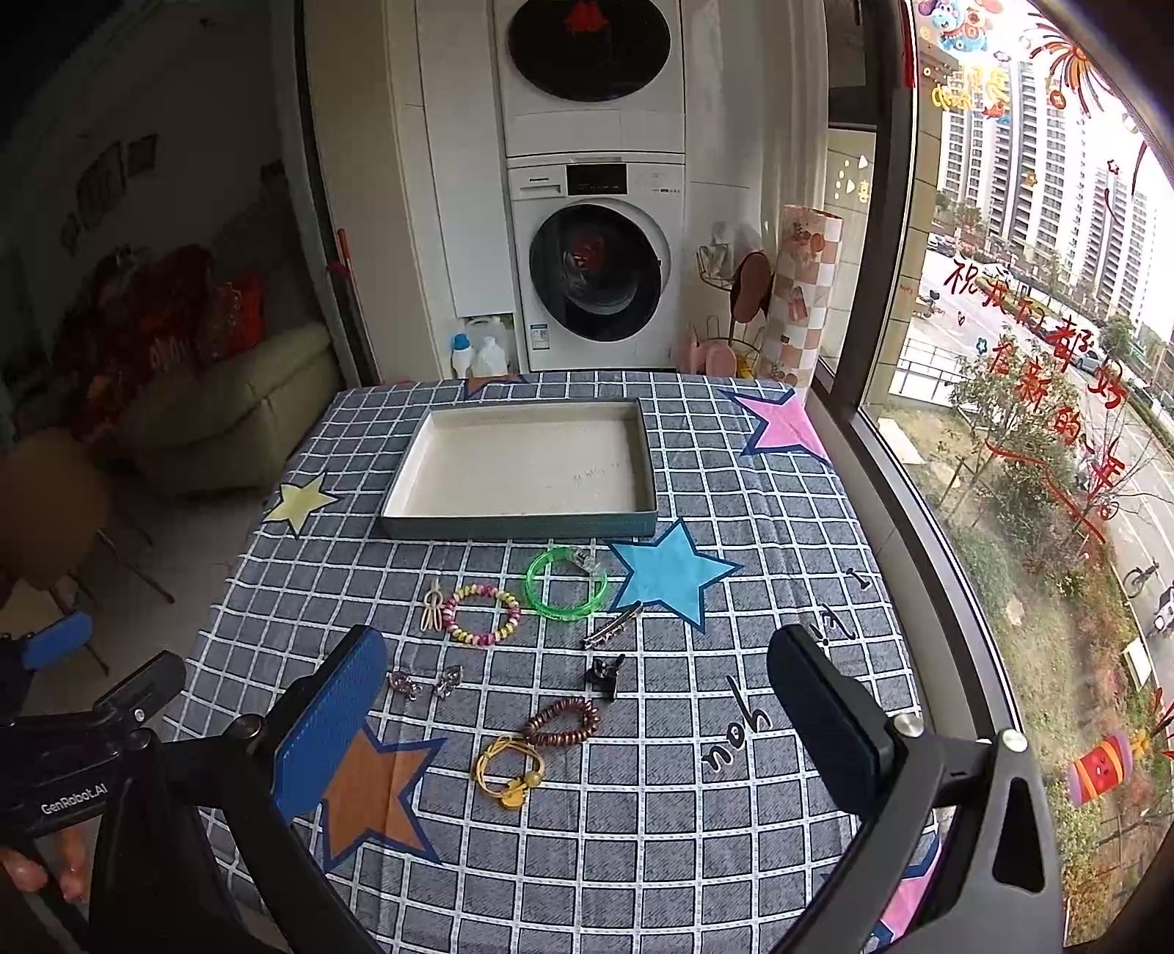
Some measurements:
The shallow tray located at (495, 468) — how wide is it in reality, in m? 0.302 metres wide.
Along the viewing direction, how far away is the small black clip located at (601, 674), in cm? Maybe 33.8 centimetres.
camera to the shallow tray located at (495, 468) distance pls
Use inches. It's roughly 21.2 inches from the lens.
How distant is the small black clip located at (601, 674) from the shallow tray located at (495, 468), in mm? That's roughly 291 millimetres.
